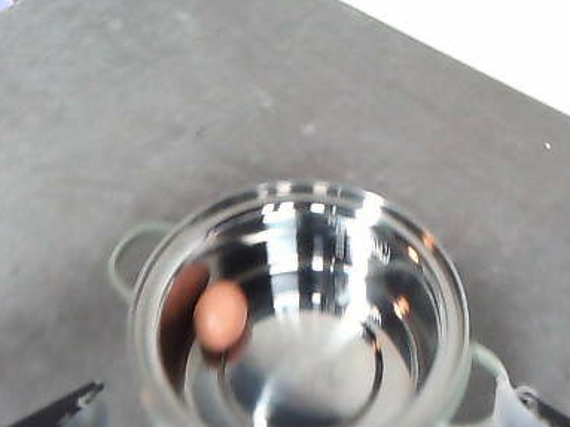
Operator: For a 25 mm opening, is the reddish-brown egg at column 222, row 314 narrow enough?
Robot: nope
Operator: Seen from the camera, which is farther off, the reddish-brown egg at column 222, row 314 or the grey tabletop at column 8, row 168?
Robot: The grey tabletop is the farther one.
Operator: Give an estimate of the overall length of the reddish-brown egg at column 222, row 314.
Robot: About 6.2 cm, I think.
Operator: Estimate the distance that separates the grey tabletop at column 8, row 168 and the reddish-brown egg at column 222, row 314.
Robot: It comes to 34.2 cm.
